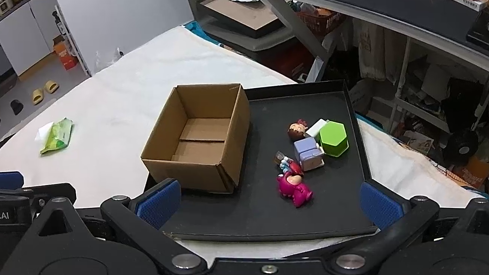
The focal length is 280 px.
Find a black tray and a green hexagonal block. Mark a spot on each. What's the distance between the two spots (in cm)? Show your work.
Black tray: at (256, 213), depth ≈ 44.9 cm
Green hexagonal block: at (332, 134), depth ≈ 48.6 cm
Offset in the image plane ≈ 18.8 cm
Depth offset = 48.6 - 44.9 = 3.7 cm
Total distance = sqrt(offset in the image plane^2 + depth offset^2) = sqrt(18.8^2 + 3.7^2) = 19.2 cm
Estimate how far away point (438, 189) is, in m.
0.416
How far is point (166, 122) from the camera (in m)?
0.530
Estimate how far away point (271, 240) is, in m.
0.406
